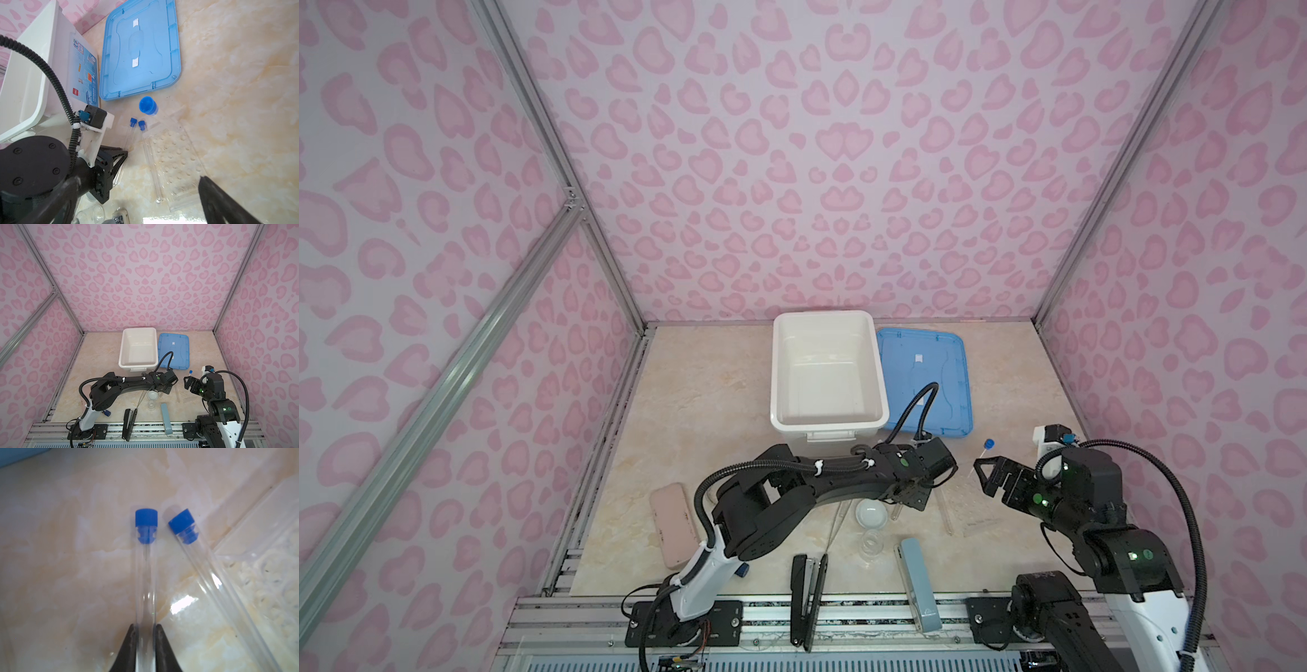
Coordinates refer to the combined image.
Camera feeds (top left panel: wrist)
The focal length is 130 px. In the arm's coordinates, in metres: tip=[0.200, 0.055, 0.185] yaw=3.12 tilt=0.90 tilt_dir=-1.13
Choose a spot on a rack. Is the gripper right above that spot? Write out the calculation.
Rack: pixel (178, 161)
Going straight down, the gripper lands at: (181, 166)
Gap right in the picture ≈ -0.006 m
Gap up in the picture ≈ 0.009 m
Picture right, in the arm's axes = (cos(yaw), sin(yaw)) = (cos(3.12), sin(3.12)) = (-1.000, 0.022)
Picture up, in the arm's axes = (-sin(yaw), cos(yaw)) = (-0.022, -1.000)
Move = gap right × picture right + gap up × picture up = -0.006 × (-1.000, 0.022) + 0.009 × (-0.022, -1.000) = (0.006, -0.009) m
Target = tip + move = (0.200, 0.055) + (0.006, -0.009) = (0.206, 0.046) m
Distance to move = √(0.006² + (-0.009)²) = 0.011 m
Lined up (within 0.02 m)? 0.011 < 0.02, so yes
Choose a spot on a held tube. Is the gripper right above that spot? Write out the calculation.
Held tube: pixel (129, 133)
Going straight down, the gripper lands at: (181, 166)
Gap right in the picture ≈ -0.119 m
Gap up in the picture ≈ 0.069 m
Picture right, in the arm's axes = (cos(yaw), sin(yaw)) = (cos(3.12), sin(3.12)) = (-1.000, 0.022)
Picture up, in the arm's axes = (-sin(yaw), cos(yaw)) = (-0.022, -1.000)
Move = gap right × picture right + gap up × picture up = -0.119 × (-1.000, 0.022) + 0.069 × (-0.022, -1.000) = (0.117, -0.072) m
Target = tip + move = (0.200, 0.055) + (0.117, -0.072) = (0.317, -0.017) m
Distance to move = √(0.117² + (-0.072)²) = 0.137 m
Lined up (within 0.02 m)? 0.137 ≥ 0.02, so no
